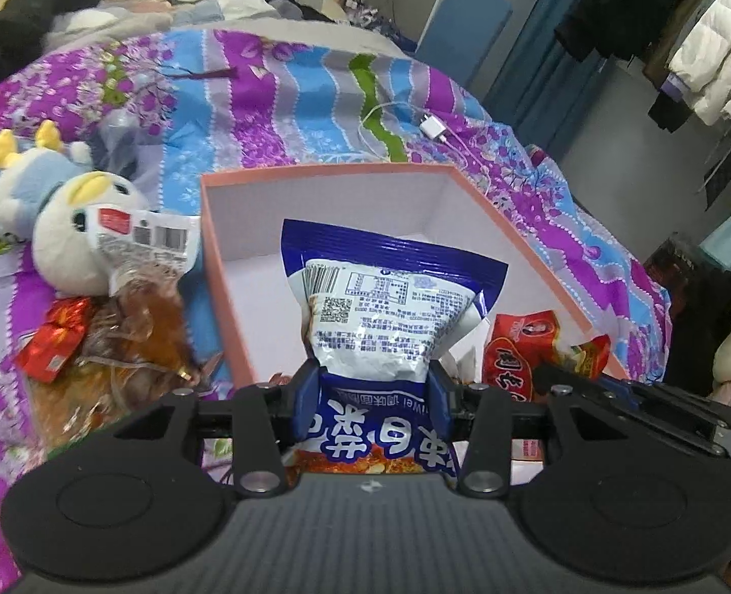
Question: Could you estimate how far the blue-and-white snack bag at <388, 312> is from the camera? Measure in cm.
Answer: 15.9 cm.

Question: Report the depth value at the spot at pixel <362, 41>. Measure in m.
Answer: 0.880 m.

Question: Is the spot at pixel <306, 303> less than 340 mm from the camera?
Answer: Yes.

